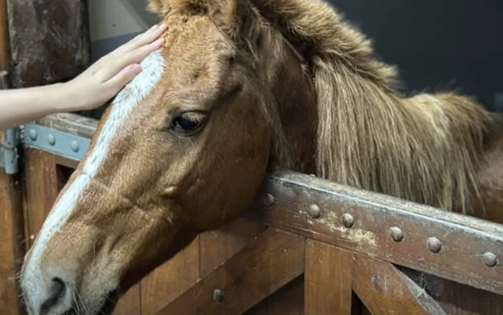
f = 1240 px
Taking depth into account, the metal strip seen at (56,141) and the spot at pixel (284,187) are 0.70 m apart.
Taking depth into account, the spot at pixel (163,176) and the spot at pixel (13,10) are 0.84 m apart.
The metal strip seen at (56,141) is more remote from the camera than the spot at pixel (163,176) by 0.56 m.
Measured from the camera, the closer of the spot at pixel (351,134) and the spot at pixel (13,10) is the spot at pixel (351,134).
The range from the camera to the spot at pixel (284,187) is 2.42 m.
